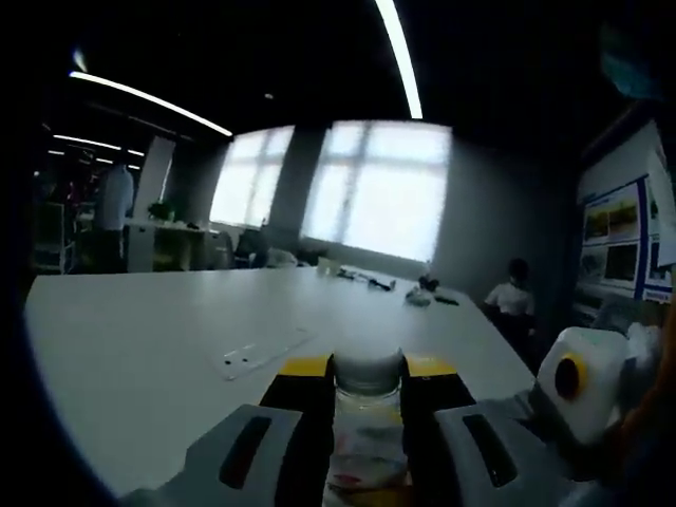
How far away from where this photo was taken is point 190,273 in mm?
677

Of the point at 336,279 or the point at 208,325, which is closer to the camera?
the point at 208,325

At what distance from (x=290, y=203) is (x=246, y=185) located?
1.10 m

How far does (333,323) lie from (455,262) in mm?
2079

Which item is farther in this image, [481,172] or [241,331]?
[481,172]

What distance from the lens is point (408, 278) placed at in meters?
2.52

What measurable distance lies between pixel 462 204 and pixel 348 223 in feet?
4.57

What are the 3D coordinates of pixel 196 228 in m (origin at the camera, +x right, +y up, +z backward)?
(-2.267, 0.444, -2.476)

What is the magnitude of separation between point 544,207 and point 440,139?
151.8cm

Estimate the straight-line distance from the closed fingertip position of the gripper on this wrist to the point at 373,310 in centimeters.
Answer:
71.1

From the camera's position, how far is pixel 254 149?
3.31 m

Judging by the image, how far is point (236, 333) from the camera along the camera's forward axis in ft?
1.29

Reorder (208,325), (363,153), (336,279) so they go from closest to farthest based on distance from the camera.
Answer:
(208,325) < (336,279) < (363,153)

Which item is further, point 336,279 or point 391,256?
point 391,256

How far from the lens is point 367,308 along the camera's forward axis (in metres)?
0.82

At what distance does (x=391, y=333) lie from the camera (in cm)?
61.1

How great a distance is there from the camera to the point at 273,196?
3116 millimetres

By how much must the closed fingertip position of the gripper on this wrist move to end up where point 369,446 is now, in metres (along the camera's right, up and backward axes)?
(0.013, -0.166, -0.070)

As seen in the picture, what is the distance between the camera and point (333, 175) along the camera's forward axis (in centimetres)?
282.6

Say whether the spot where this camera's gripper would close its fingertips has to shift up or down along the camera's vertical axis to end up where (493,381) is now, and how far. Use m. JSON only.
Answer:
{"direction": "down", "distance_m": 0.216}

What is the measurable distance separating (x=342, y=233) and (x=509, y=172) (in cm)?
221.6

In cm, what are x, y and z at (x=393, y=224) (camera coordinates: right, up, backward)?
(38.5, 42.3, -257.6)

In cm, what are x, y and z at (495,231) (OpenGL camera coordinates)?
(151.0, 32.1, -215.9)

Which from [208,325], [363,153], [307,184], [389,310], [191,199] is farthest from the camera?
[191,199]

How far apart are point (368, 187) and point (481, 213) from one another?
1393 mm

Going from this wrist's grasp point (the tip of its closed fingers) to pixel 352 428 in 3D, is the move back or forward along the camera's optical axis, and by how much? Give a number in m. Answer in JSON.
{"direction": "forward", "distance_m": 0.098}

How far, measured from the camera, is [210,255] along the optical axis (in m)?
2.62
